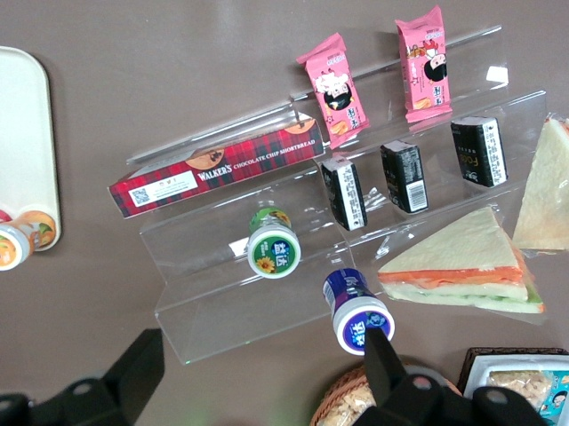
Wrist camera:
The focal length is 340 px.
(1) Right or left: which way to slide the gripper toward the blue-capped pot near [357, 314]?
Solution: right
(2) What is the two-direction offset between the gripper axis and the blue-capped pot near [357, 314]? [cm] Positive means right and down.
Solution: 7.1, 5.7
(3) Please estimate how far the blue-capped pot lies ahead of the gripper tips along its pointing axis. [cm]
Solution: 14.6
